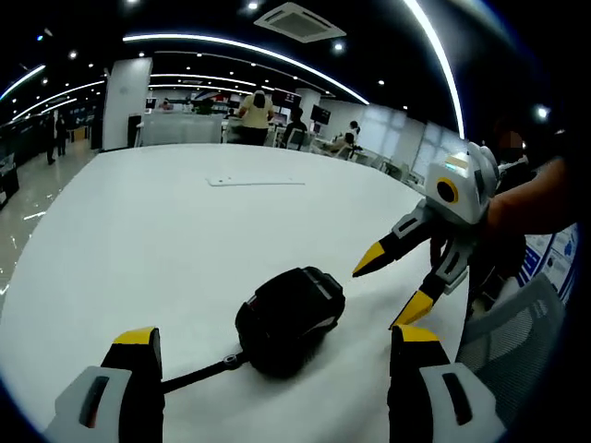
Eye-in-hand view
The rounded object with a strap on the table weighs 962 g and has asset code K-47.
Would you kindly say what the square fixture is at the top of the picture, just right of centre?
A ceiling air conditioning vent
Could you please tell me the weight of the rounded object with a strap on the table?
The rounded object with a strap weighs 962 g.
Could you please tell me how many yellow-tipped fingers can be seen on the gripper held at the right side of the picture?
There are two yellow-tipped fingers on that gripper.
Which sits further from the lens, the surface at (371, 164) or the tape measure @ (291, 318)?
The surface at (371, 164)
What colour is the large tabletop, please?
White
